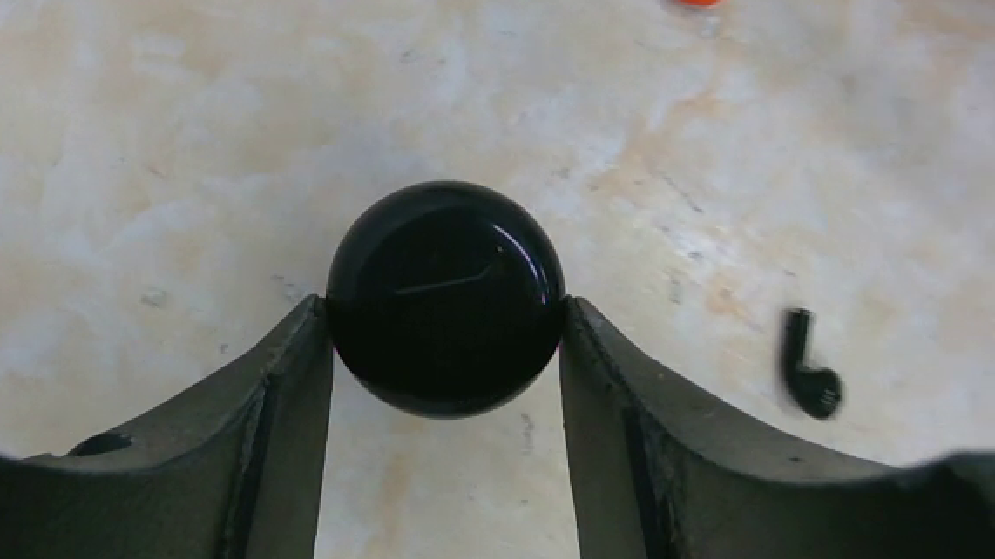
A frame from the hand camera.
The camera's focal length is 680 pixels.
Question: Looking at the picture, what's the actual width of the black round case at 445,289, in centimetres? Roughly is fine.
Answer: Maybe 5 centimetres.

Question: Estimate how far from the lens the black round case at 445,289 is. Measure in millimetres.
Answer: 132 millimetres, roughly.

